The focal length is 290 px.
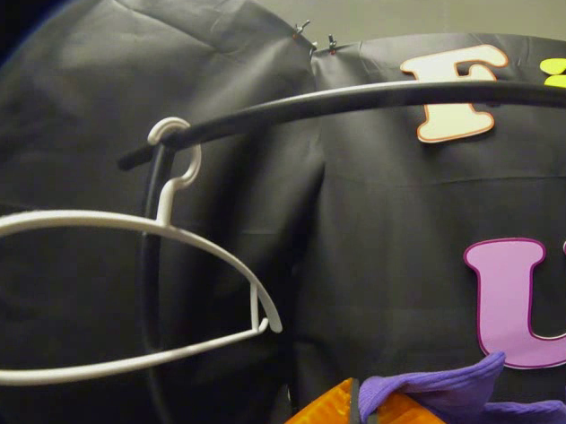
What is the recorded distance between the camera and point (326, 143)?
0.589 metres

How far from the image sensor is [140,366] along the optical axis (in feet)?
0.443

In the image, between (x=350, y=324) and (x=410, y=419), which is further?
(x=350, y=324)

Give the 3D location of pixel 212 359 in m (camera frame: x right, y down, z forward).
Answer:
(-0.113, 0.221, 0.343)

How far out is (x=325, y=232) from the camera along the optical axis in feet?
1.683

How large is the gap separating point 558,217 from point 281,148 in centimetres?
52.3

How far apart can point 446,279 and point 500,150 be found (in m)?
0.306

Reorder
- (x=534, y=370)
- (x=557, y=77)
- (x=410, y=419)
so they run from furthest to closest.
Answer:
1. (x=557, y=77)
2. (x=534, y=370)
3. (x=410, y=419)

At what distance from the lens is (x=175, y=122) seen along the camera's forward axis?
0.618 ft

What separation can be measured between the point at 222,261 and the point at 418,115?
504 mm

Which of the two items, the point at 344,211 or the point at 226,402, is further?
the point at 344,211

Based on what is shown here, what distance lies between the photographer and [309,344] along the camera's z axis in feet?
1.485

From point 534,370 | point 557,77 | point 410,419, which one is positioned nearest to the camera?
point 410,419

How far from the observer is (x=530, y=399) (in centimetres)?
24.3

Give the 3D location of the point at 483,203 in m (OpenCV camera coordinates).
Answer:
(0.346, -0.026, 0.415)

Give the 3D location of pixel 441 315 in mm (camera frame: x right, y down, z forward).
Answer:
(255, 193, 389)

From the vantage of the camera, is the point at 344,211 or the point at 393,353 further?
the point at 344,211

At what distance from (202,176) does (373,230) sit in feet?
1.018

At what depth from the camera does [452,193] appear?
452mm

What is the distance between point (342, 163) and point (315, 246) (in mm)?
199

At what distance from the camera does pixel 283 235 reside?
0.461 m

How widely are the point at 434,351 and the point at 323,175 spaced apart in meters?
0.423

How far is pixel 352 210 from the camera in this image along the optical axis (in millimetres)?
518
